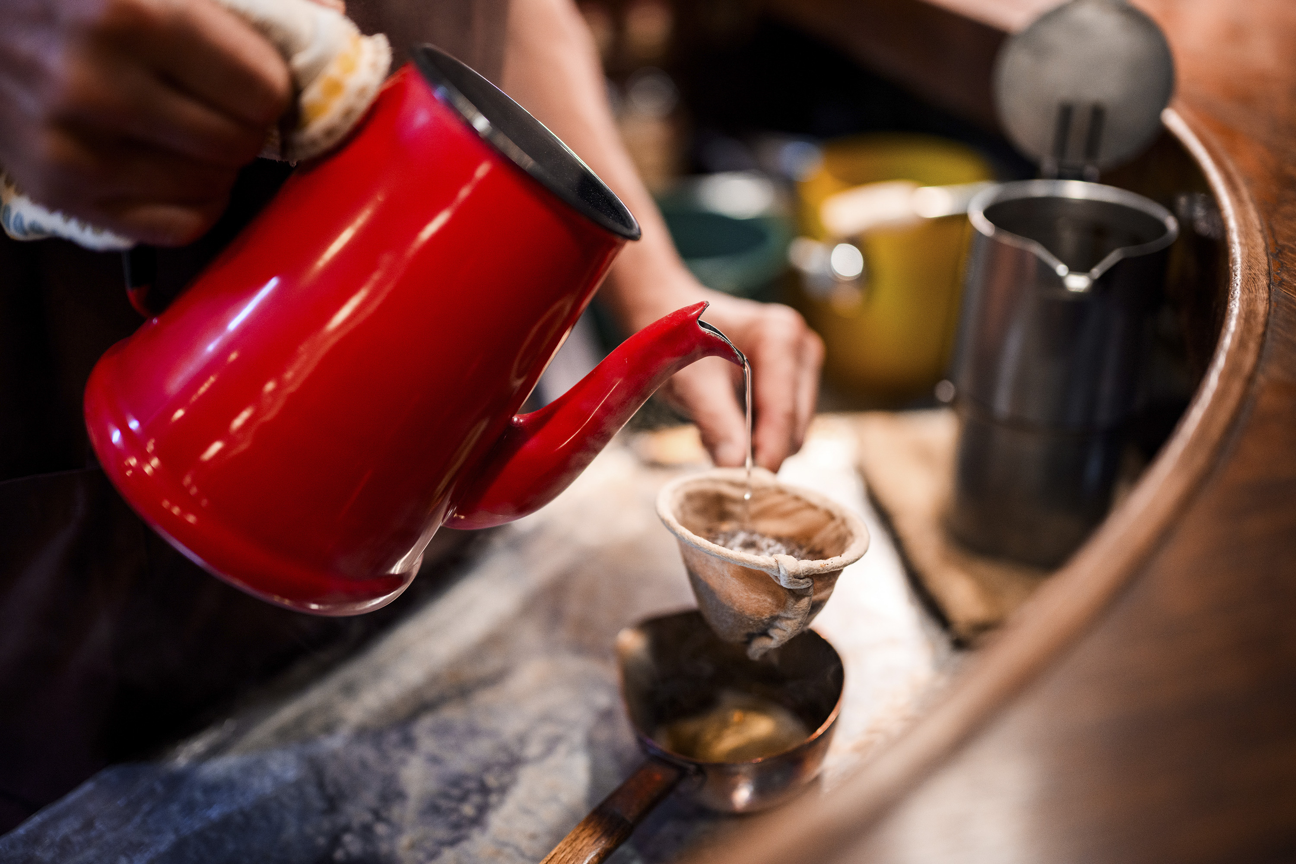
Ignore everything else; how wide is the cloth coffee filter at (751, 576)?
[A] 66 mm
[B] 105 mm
A
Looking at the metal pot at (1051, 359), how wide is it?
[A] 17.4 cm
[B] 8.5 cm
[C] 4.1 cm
B
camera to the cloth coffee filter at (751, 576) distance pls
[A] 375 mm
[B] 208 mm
A
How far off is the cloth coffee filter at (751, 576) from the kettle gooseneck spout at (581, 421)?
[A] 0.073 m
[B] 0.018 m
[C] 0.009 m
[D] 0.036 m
A
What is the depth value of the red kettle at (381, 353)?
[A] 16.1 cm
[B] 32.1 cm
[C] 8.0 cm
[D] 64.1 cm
B
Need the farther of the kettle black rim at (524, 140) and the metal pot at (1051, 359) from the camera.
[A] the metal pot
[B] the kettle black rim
A
